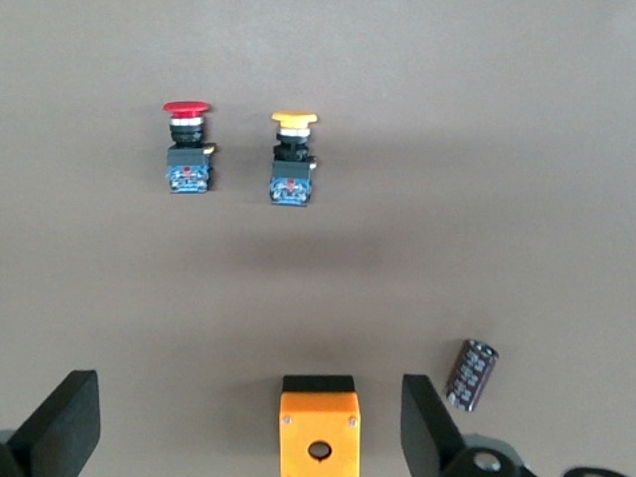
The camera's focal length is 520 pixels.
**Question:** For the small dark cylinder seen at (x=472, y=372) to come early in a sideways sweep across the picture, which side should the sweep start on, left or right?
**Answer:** right

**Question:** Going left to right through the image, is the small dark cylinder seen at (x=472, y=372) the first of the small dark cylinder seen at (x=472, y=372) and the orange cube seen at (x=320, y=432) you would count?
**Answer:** no

